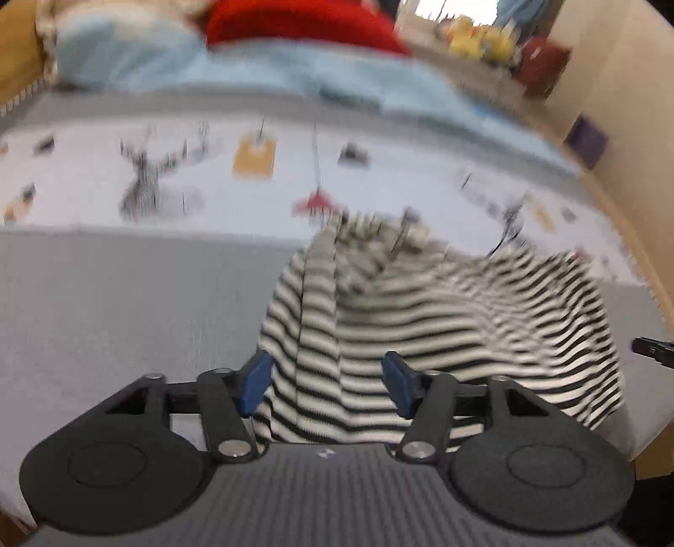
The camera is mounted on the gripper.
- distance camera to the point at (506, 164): 29.0 in
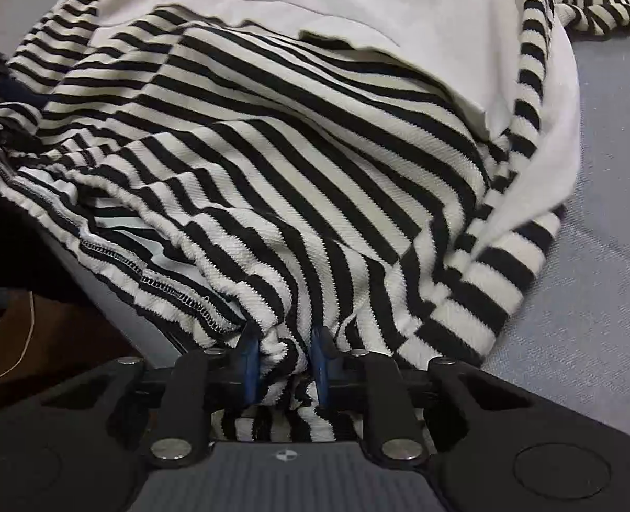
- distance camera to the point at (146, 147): 8.2 in
